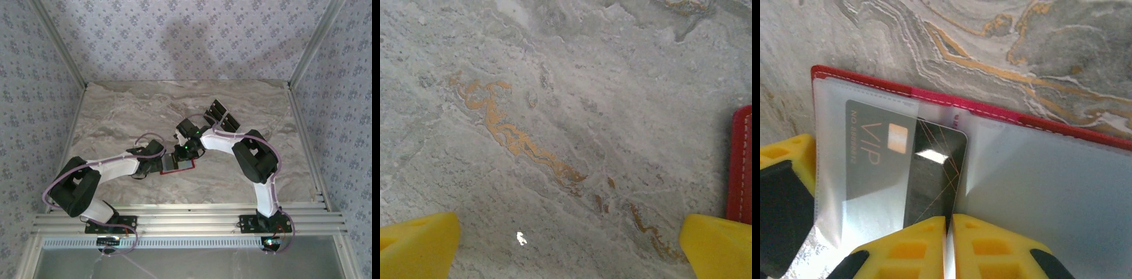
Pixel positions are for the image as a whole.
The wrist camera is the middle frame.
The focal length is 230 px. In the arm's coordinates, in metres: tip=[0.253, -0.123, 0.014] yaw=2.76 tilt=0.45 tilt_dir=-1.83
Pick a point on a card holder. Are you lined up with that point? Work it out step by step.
Card holder: at (740, 165)
Spot straight below the gripper: (572, 223)
Gap right in the image ≈ 0.064 m
Gap up in the image ≈ 0.025 m
Image right, in the arm's axes = (cos(yaw), sin(yaw)) = (cos(2.76), sin(2.76)) = (-0.928, 0.372)
Image up, in the arm's axes = (-sin(yaw), cos(yaw)) = (-0.372, -0.928)
Move = gap right · image right + gap up · image up = 0.064 · (-0.928, 0.372) + 0.025 · (-0.372, -0.928) = (-0.069, 0.001) m
New position = tip + move = (0.253, -0.123) + (-0.069, 0.001) = (0.184, -0.122) m
Distance to move = √((-0.069)² + 0.001²) = 0.069 m
Lined up (within 0.02 m)? 0.069 ≥ 0.02, so no
